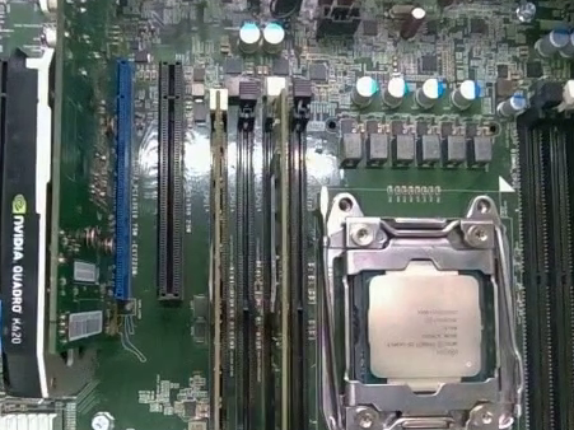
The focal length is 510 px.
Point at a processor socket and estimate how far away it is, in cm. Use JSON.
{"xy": [415, 331], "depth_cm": 19.0}
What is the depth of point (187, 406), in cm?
19.1
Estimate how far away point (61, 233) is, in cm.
12.5
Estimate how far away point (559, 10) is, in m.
0.209
